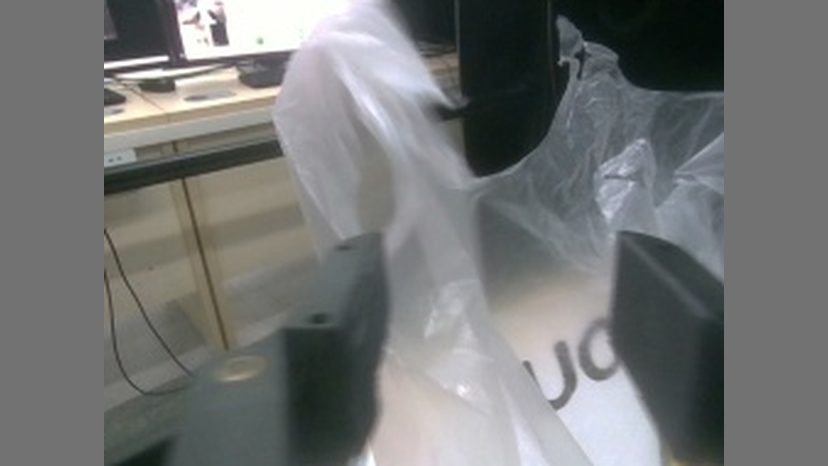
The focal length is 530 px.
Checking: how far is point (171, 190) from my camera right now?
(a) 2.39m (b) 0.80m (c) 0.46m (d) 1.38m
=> d
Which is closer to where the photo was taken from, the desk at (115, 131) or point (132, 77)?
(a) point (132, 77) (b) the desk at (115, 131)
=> b
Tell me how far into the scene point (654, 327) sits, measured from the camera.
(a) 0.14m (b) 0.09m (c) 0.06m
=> b
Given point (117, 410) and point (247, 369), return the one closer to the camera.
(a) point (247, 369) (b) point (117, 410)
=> a
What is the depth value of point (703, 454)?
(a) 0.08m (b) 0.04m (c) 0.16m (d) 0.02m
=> a
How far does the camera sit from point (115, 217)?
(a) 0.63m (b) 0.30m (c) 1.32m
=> c
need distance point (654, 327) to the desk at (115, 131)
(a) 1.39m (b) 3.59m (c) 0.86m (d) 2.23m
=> a
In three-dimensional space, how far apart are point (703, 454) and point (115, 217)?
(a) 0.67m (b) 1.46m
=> b
